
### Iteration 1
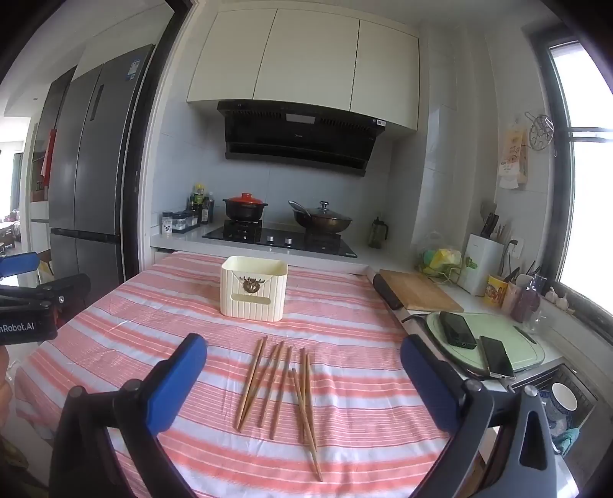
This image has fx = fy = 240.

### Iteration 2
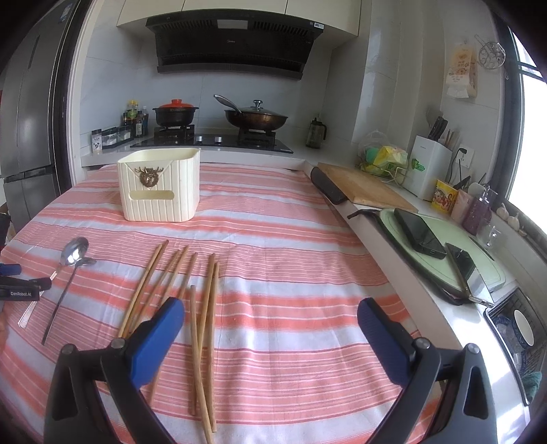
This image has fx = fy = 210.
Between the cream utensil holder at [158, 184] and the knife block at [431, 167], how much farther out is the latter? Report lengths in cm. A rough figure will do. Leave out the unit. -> 26
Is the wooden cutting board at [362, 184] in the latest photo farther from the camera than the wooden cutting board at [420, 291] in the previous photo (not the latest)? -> No.
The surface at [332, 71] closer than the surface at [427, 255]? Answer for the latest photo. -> No.
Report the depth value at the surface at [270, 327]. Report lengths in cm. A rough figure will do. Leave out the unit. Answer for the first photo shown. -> 55
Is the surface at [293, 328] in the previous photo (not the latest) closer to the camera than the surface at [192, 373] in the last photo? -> No.
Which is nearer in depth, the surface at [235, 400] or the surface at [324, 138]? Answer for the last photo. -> surface at [235, 400]
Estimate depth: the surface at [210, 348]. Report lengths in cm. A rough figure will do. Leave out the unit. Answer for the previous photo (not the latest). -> 43
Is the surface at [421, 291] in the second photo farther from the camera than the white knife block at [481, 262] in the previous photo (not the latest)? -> No.
